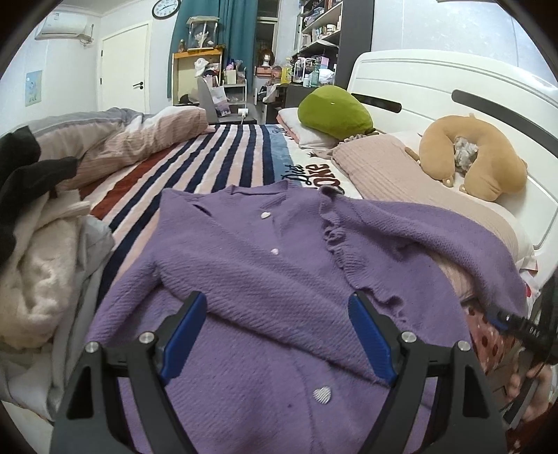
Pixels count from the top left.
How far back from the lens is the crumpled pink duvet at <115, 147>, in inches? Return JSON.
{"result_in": 20.5}

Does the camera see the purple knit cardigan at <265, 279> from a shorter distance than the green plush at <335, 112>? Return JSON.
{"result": true}

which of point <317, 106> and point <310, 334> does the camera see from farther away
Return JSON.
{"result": "point <317, 106>"}

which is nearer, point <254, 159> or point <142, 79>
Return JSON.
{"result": "point <254, 159>"}

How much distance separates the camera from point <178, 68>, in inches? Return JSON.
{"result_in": 75.9}

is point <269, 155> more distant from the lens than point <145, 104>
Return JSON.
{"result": false}

